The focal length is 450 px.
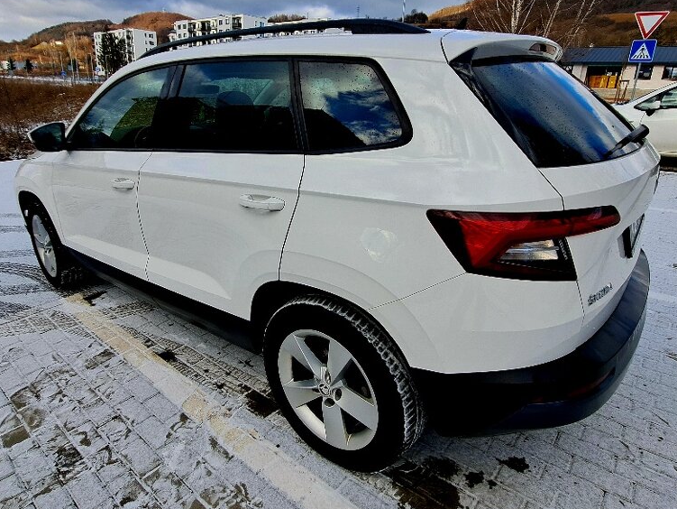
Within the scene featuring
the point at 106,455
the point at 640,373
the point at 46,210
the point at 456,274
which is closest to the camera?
the point at 456,274

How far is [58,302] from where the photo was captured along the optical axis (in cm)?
341

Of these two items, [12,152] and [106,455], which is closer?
[106,455]

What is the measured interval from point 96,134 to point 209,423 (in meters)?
1.94

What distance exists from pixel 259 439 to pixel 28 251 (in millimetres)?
3555

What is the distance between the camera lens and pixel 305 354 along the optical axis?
1925mm

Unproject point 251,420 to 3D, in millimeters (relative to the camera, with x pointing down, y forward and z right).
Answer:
(795, 2235, -416)

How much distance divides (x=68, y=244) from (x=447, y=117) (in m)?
2.90

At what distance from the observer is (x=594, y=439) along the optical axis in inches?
80.7

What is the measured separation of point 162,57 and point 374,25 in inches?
53.0

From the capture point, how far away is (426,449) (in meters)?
2.08

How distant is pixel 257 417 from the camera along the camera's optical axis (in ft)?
7.39

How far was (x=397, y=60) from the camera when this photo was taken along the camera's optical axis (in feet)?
5.18

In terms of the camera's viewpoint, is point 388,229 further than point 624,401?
No

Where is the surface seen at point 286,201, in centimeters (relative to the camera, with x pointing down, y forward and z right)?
(-21, 176, -20)

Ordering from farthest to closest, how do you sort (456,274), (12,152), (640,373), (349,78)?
(12,152) → (640,373) → (349,78) → (456,274)

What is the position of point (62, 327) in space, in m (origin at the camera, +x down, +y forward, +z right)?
(0.47, 3.07, -1.83)

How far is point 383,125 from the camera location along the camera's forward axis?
5.19 feet

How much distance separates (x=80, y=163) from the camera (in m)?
2.88

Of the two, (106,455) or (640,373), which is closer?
(106,455)

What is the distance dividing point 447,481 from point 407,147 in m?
1.37

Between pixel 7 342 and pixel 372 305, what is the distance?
2.56 m

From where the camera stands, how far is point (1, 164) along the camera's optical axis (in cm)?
880
